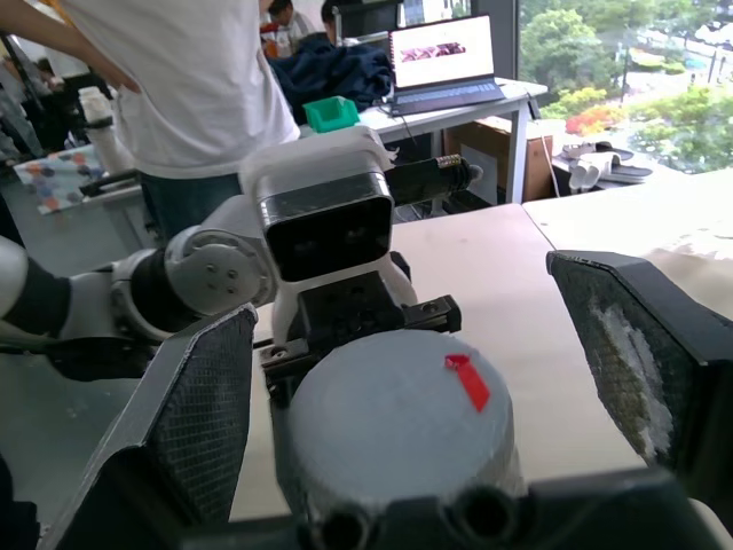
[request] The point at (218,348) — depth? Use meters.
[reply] Approximately 0.085 meters.
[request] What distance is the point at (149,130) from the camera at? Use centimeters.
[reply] I'd estimate 93.3 centimeters.
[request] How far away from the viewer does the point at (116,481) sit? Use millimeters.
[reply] I'd estimate 61 millimeters.
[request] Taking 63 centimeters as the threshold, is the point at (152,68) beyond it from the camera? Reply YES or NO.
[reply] YES
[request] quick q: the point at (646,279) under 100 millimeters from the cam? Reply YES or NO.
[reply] YES
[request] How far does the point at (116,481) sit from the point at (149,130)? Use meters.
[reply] 1.016 meters or so.
